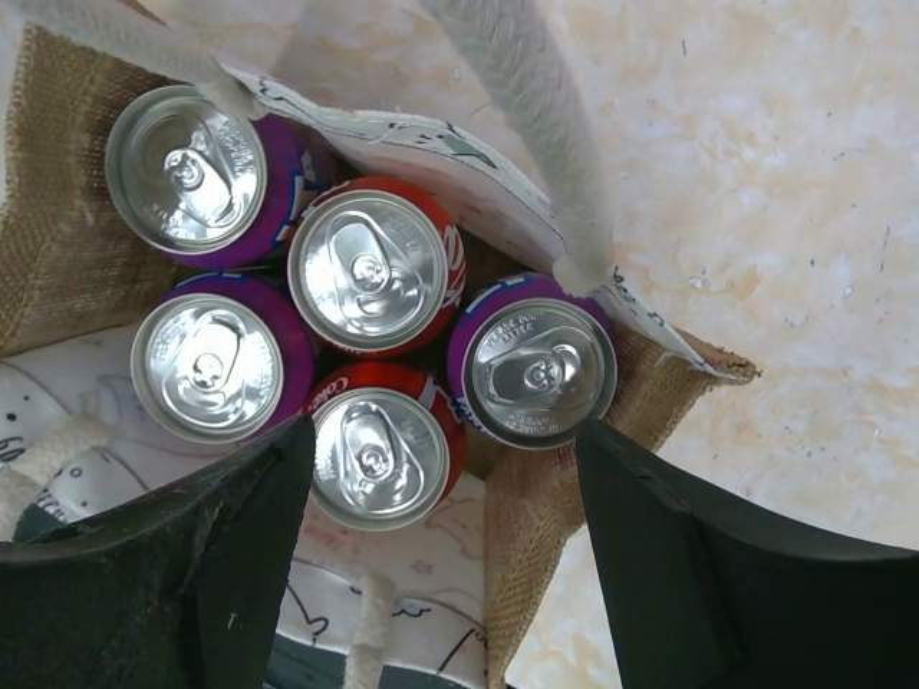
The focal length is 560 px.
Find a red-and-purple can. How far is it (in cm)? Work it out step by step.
Pixel: (221, 355)
Opposite edges: (141, 398), (301, 318)
Size in the image = √((301 − 141)² + (398 − 318)²) = 179 px
Real size ≈ 6.2 cm
Distance = focal length × real size / size in the image = 560 × 6.2 / 179 = 19.4 cm
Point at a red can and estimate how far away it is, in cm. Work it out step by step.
Pixel: (391, 431)
Opposite edges: (381, 362), (392, 528)
Size in the image = √((392 − 381)² + (528 − 362)²) = 166 px
Real size ≈ 6.0 cm
Distance = focal length × real size / size in the image = 560 × 6.0 / 166 = 20.2 cm
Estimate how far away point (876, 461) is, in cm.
32.0
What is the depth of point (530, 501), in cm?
22.4
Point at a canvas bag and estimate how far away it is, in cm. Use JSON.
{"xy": [78, 272], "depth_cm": 18.8}
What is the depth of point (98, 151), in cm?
17.8
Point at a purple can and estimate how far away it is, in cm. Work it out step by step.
Pixel: (532, 355)
Opposite edges: (456, 323), (608, 404)
Size in the image = √((608 − 456)² + (404 − 323)²) = 172 px
Real size ≈ 6.1 cm
Distance = focal length × real size / size in the image = 560 × 6.1 / 172 = 19.9 cm
